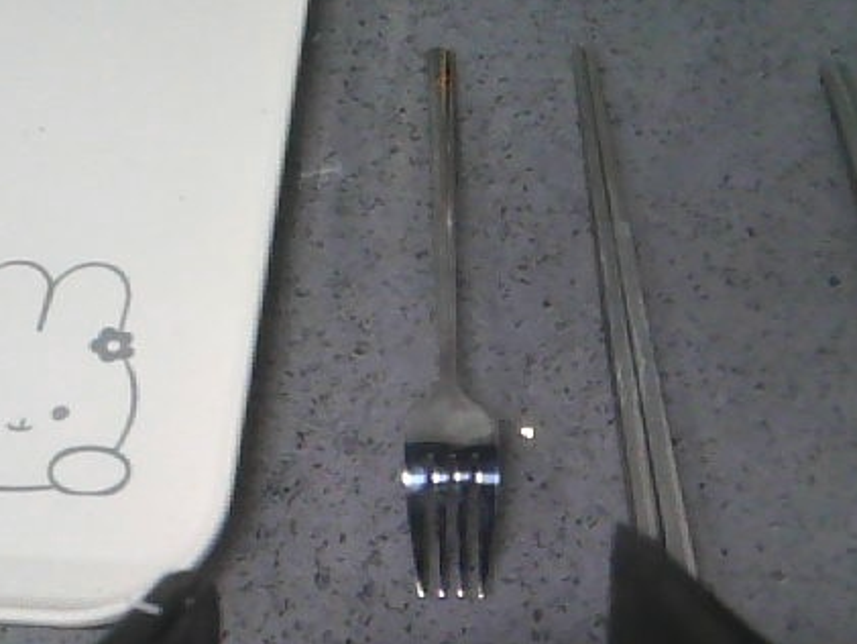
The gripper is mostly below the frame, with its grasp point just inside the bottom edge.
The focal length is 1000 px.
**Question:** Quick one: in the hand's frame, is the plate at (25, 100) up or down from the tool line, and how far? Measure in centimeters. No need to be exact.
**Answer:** up 4 centimeters

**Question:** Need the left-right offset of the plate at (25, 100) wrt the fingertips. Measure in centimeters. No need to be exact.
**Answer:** left 13 centimeters

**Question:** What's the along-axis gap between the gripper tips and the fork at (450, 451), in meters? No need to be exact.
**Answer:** approximately 0.13 meters

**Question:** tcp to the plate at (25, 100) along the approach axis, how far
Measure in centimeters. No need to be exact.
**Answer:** approximately 24 centimeters

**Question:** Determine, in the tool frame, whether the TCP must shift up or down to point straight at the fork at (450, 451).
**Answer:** down

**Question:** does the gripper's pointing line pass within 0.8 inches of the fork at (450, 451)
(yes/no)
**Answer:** no

